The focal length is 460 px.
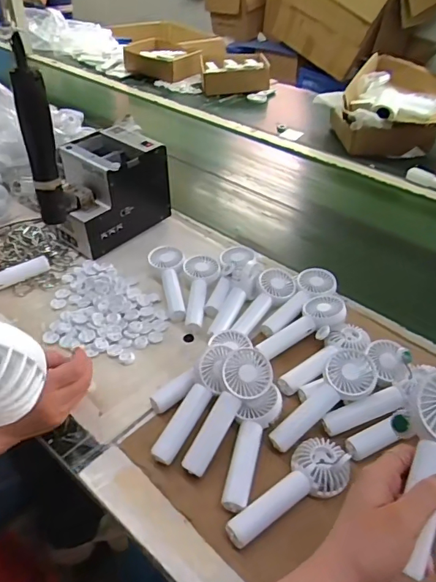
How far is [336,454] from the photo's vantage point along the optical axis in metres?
0.465

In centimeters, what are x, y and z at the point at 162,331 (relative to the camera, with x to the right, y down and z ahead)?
(-7.7, 5.6, 63.3)

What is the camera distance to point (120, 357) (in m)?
0.595

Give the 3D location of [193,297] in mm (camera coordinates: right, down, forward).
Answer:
(-35, 9, 660)

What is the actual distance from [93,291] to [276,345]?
286 mm

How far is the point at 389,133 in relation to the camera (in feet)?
3.497

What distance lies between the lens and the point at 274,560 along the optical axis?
0.415 meters

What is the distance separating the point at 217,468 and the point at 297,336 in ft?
0.683

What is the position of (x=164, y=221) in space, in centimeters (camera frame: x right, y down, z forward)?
(-9.8, -12.7, 83.8)

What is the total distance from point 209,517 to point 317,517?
10.6 centimetres

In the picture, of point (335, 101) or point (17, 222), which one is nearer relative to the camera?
point (17, 222)

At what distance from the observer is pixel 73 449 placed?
0.504 meters

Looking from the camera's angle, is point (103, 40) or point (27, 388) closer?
point (27, 388)

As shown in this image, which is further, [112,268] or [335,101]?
[335,101]

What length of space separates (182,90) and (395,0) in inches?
60.00

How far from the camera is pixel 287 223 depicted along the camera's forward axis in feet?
2.830

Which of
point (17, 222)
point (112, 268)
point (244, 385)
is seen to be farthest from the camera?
point (17, 222)

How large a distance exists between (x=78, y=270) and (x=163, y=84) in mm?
938

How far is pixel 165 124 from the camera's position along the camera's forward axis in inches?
48.35

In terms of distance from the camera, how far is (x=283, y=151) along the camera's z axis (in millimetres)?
1092

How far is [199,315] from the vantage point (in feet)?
2.082

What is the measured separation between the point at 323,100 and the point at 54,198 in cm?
87.7

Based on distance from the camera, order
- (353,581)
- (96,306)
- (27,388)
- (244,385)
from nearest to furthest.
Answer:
(27,388) → (353,581) → (244,385) → (96,306)
